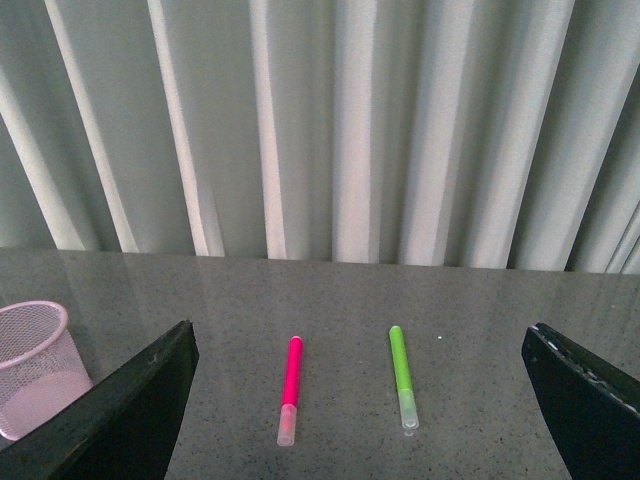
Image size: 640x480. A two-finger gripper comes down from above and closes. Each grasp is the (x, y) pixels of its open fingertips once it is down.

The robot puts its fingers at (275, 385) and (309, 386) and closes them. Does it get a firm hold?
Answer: Yes

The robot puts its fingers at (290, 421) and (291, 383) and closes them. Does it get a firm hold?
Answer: No

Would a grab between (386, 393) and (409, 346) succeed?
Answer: No

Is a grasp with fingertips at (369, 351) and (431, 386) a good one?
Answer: Yes

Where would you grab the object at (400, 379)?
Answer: [[384, 373], [417, 374]]

